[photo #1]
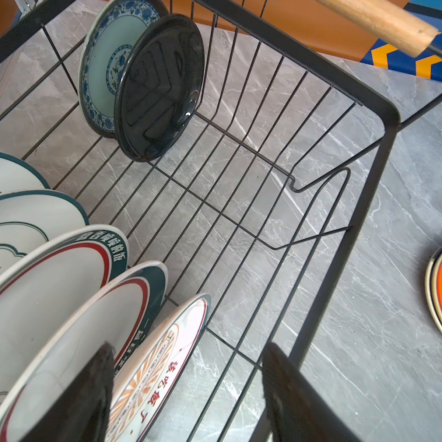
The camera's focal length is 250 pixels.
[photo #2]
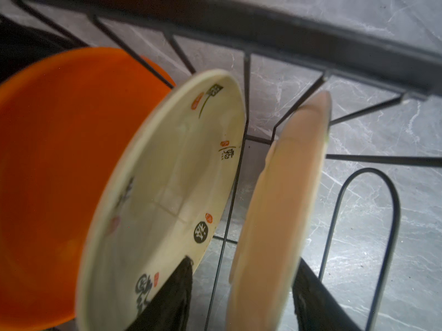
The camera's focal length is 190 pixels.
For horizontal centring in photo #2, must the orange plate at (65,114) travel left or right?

Right

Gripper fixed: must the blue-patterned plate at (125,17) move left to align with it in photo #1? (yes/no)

No

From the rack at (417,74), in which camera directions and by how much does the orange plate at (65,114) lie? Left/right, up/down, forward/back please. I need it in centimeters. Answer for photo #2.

Left 13.2 cm / down 0.1 cm / forward 3.7 cm

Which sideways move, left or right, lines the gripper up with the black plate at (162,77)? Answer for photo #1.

Left

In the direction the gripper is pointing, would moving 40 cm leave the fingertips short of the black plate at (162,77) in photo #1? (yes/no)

No

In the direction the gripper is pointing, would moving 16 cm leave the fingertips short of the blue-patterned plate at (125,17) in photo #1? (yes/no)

Yes

